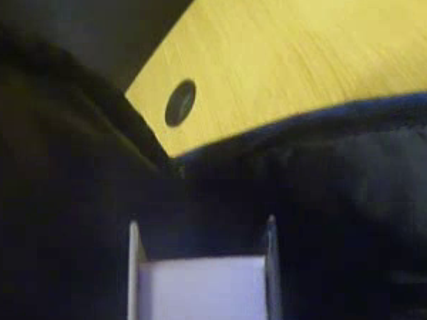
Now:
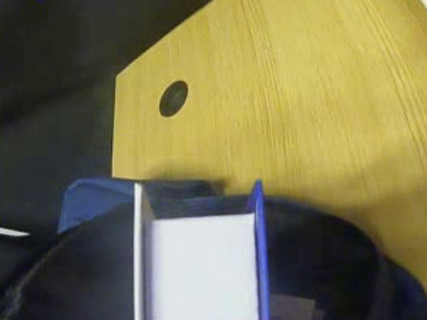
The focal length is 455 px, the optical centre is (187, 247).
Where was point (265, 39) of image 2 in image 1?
out of view
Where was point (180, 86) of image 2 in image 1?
[186, 85]
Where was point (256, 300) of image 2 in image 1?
moved
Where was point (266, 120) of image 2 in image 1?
[321, 73]
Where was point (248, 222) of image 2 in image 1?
moved
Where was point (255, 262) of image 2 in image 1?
moved
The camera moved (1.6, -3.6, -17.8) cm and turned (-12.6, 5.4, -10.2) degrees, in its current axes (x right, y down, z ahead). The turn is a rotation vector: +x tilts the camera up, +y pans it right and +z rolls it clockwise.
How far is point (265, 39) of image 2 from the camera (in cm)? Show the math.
Match in image 1: out of view, so can't triangulate
Depth ≈ 45.9 cm
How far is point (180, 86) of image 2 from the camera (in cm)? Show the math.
Match in image 1: (186, 85)
Lens distortion: too large to triangulate
Depth ≈ 56.6 cm
